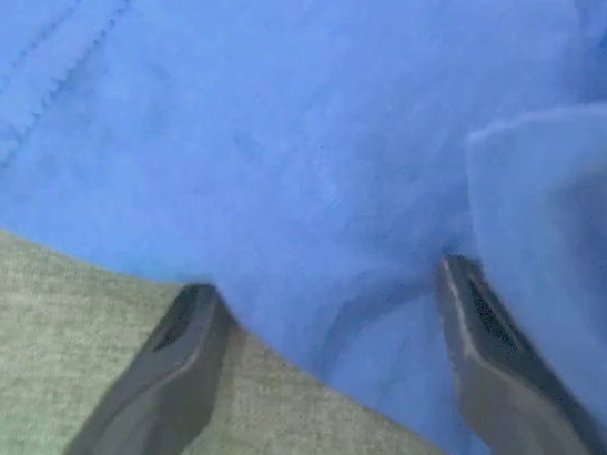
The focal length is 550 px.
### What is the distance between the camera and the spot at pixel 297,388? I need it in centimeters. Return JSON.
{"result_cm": 9.3}

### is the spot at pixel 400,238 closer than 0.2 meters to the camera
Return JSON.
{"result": true}

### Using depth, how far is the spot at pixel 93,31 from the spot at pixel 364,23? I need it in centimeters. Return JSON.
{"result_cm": 4.9}

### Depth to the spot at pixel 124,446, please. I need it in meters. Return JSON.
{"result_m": 0.070}

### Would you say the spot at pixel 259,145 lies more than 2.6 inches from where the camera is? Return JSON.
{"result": true}

